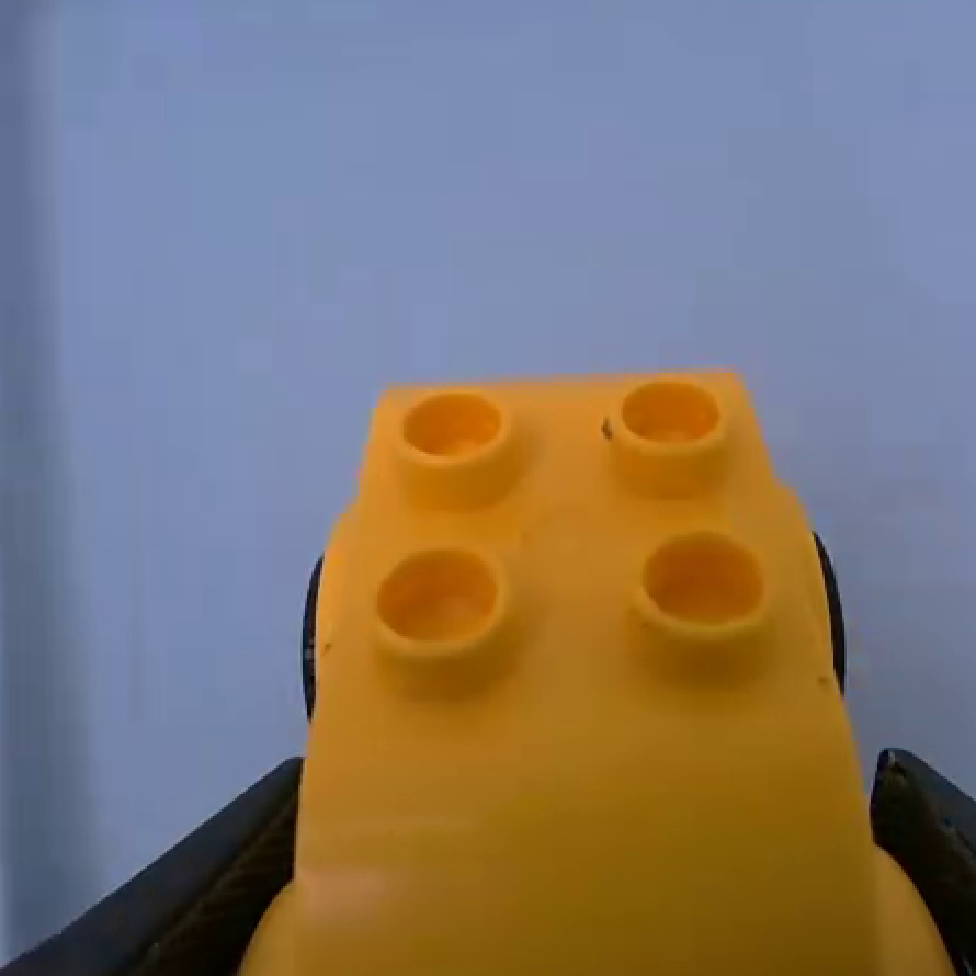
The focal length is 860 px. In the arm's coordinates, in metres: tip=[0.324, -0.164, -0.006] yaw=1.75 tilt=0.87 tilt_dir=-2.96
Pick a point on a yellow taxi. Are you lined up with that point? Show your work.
Yellow taxi: pixel (577, 654)
Going straight down, the gripper lands at: (596, 803)
Offset right in the image ≈ -0.001 m
Offset up in the image ≈ 0.008 m
Image right, in the arm's axes = (cos(yaw), sin(yaw)) = (cos(1.75), sin(1.75)) = (-0.178, 0.984)
Image up, in the arm's axes = (-sin(yaw), cos(yaw)) = (-0.984, -0.178)
Move = offset right × image right + offset up × image up = -0.001 × (-0.178, 0.984) + 0.008 × (-0.984, -0.178) = (-0.008, -0.002) m
New position = tip + move = (0.324, -0.164) + (-0.008, -0.002) = (0.316, -0.166) m
Length of the move = √((-0.008)² + (-0.002)²) = 0.008 m
Lined up (within 0.02 m)? 0.008 < 0.02, so yes
